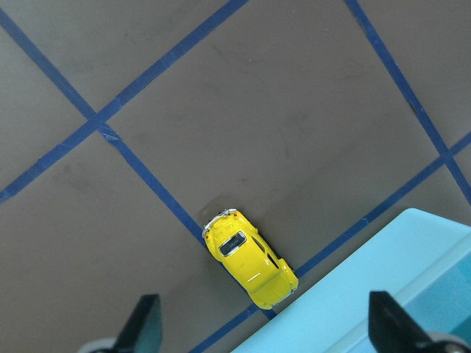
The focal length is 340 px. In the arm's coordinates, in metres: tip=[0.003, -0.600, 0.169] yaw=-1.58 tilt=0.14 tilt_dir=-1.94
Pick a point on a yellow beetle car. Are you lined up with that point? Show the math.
Yellow beetle car: at (234, 242)
Where the gripper would land: (226, 209)
Error right in the picture ~ 0.003 m
Error up in the picture ~ -0.022 m
Picture right, in the arm's axes = (cos(yaw), sin(yaw)) = (cos(-1.58), sin(-1.58)) = (-0.009, -1.000)
Picture up, in the arm's axes = (-sin(yaw), cos(yaw)) = (1.000, -0.009)
Move = error right * picture right + error up * picture up = 0.003 * (-0.009, -1.000) + (-0.022) * (1.000, -0.009) = (-0.022, -0.003) m
Target = tip + move = (0.003, -0.600) + (-0.022, -0.003) = (-0.019, -0.603) m
Length of the move = sqrt((-0.022)**2 + (-0.003)**2) = 0.022 m
Lined up (within 0.02 m)? 0.022 >= 0.02, so no
